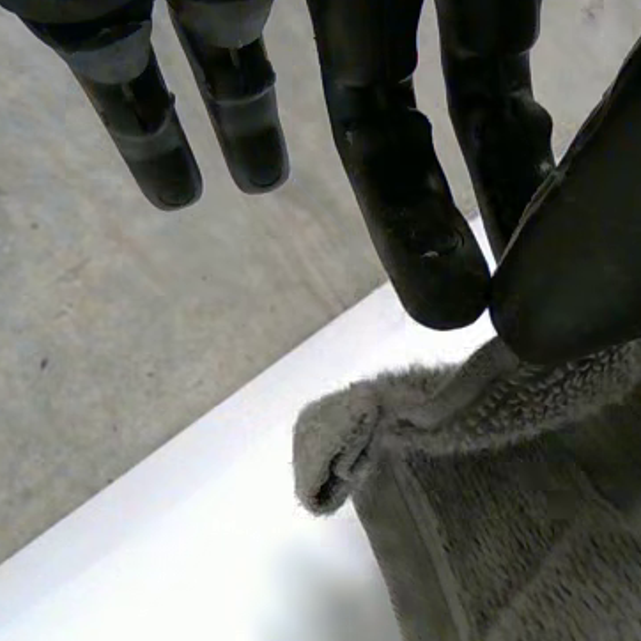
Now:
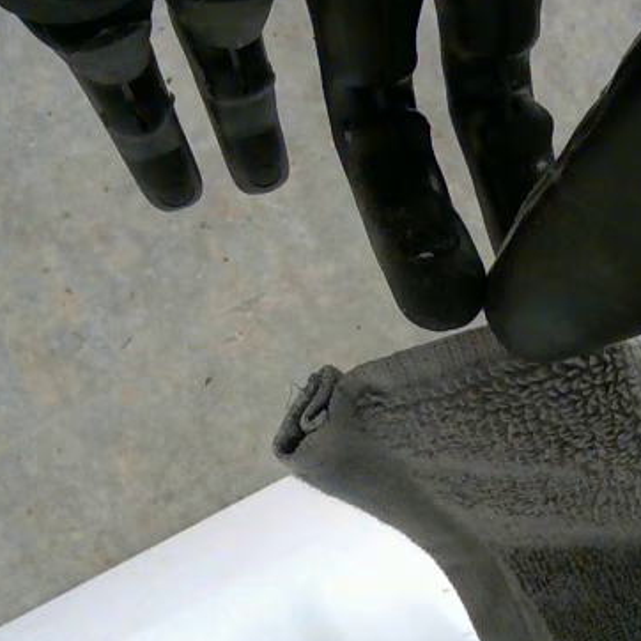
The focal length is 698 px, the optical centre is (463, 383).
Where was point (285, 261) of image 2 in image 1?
[107, 219]
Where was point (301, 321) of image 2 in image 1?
[140, 282]
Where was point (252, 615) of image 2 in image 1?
[106, 598]
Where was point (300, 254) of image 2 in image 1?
[122, 209]
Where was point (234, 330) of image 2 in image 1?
[63, 303]
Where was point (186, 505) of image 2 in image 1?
[49, 500]
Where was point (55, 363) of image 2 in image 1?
out of view
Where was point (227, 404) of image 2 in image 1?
[73, 385]
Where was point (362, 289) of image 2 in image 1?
[202, 238]
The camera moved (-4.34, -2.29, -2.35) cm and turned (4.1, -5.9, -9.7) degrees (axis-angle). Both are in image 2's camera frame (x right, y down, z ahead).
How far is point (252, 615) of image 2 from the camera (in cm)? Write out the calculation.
In image 1: (106, 598)
Lens distortion: small
With the camera's turn undone = (106, 598) rotated by (-4.1, 5.9, 9.7) degrees = (152, 586)
Disparity in x = 152 - 252 = -100 px
Pixels from centre = 152 - 463 = -311 px
Depth = (focal length * move right - pixels from centre * move ahead) / disparity = (698 * (-4.34) - (-311) * (-2.35)) / (-100) = (-3029.32 - 730.85) / (-100) = -3760.17 / (-100) = 37.6 cm
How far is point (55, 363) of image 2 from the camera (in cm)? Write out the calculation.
In image 1: out of view, so can't triangulate
Depth by eye: about 50.8 cm
